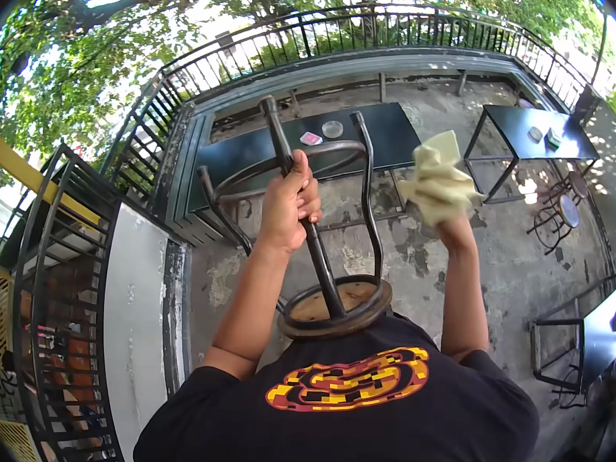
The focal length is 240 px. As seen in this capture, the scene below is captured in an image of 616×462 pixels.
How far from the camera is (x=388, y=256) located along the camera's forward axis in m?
1.523

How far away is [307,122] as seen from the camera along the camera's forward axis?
2.068 m

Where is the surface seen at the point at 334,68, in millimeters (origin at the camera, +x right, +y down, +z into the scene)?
(255, -1591, 1983)

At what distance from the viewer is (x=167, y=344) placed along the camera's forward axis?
1.330 metres

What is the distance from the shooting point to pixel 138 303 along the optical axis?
45.08 inches

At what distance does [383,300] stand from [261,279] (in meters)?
0.241

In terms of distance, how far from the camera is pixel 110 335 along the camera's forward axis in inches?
32.66

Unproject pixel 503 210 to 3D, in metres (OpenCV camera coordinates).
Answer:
(1.506, -0.162, 1.419)

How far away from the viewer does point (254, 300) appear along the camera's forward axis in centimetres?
34.4

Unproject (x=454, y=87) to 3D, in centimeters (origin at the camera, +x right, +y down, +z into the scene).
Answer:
(156.9, -155.0, 191.1)

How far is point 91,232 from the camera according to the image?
3.234 ft

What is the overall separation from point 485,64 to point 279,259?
9.742 ft

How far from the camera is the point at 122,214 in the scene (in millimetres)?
1102

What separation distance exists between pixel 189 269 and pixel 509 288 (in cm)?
242.2

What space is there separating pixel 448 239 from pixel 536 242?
5.831 feet

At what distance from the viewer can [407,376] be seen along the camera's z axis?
0.217 m

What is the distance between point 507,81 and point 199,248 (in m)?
3.834

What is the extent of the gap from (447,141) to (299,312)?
0.458 meters
